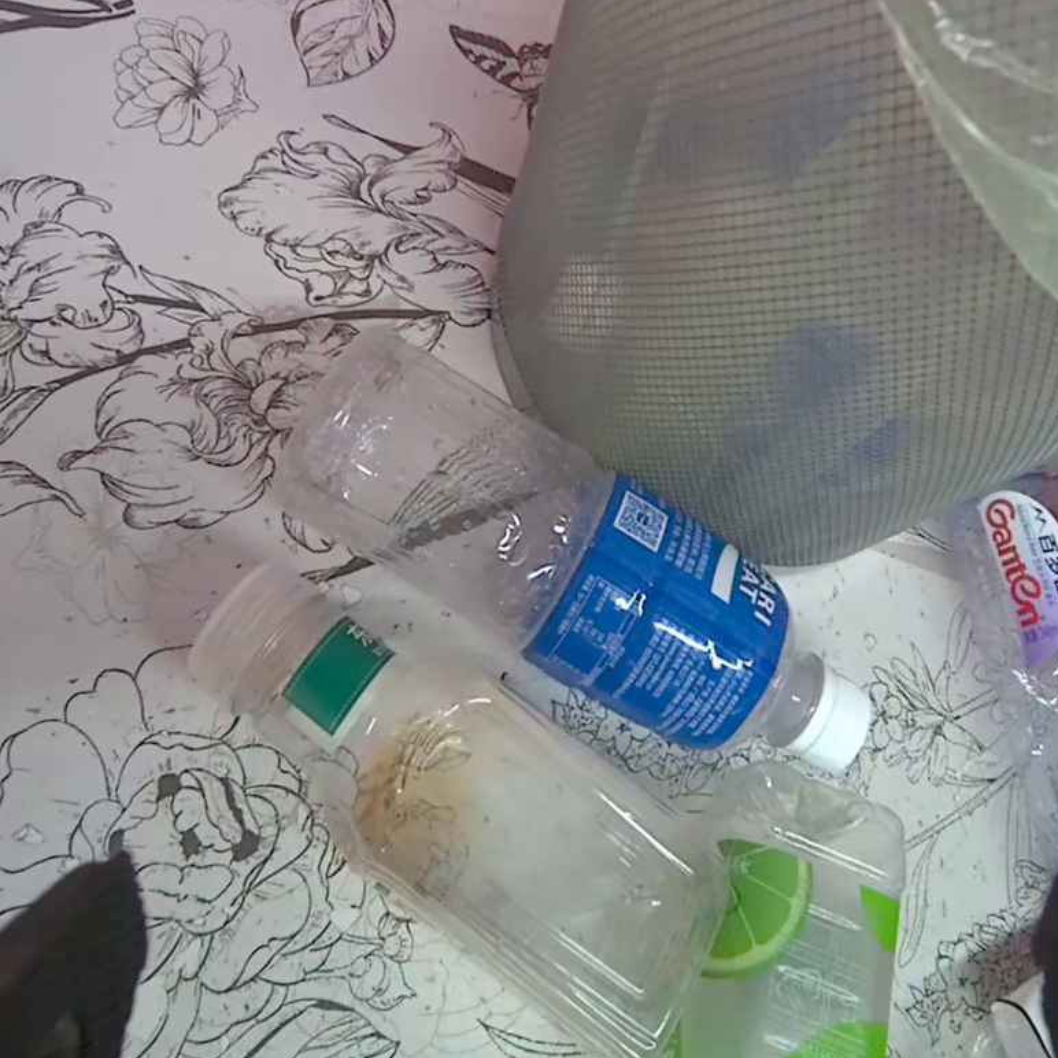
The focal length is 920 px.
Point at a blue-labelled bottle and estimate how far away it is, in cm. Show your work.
Pixel: (540, 543)
Opposite edges: (304, 399), (861, 747)
Size in the image = sqrt((861 - 304)^2 + (747 - 399)^2) = 657 px
Real size ≈ 22.5 cm
Depth = focal length * real size / size in the image = 920 * 22.5 / 657 = 31.5 cm
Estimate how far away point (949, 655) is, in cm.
38.7
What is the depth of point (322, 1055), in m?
0.261
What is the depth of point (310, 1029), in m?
0.262
